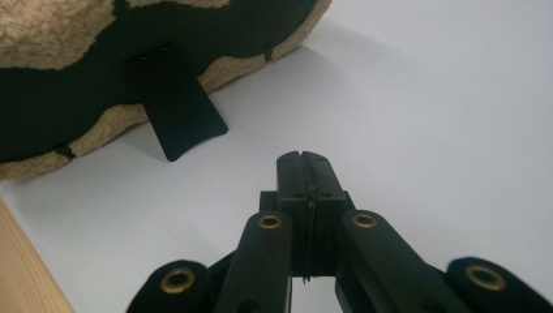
Q1. Checking: how far is pixel (474,38) from my camera right now? A rough figure will do. Tell me briefly.
A1. 0.27 m.

Q2. Estimate the camera's range to pixel (532,22). A rough figure will do. Tell me briefly.
A2. About 0.28 m from the camera.

Q3. I need to know which of pixel (329,204) and pixel (240,18) is farther from the camera. Tell me briefly.
A3. Pixel (240,18), by depth.

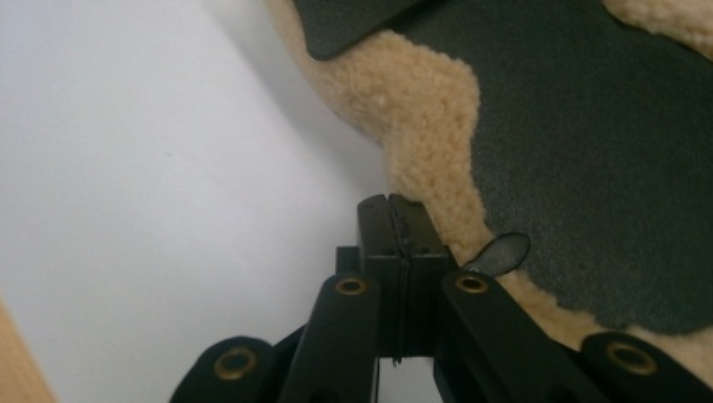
Q4. Checking: how far is pixel (77,85) from my camera right now? A rough figure will do. Tell me briefly.
A4. 0.12 m.

Q5. Estimate the camera's range to pixel (292,100). A rough figure will do. Tell me briefly.
A5. About 0.13 m from the camera.

Q6. I need to know which of pixel (334,197) and pixel (386,214) is farther from the camera. Tell me briefly.
A6. Pixel (334,197), by depth.

